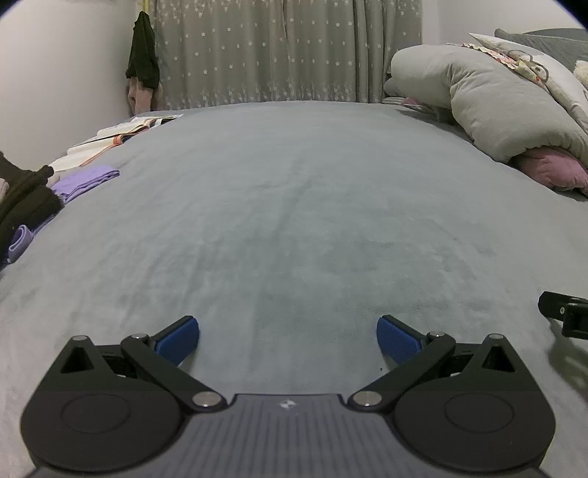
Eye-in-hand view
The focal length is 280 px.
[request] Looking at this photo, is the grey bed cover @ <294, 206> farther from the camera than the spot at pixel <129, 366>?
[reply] Yes
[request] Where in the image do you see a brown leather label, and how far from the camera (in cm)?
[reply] I'd need a view that shows the brown leather label, and this one doesn't.
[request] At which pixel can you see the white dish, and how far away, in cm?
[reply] No white dish in view, so I can't say.
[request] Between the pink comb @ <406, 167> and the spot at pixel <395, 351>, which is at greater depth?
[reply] No pink comb in view, so I can't say.
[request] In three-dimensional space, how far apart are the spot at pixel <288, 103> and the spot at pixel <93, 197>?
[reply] ~103.0 cm
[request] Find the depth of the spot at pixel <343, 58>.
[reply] ~173.9 cm
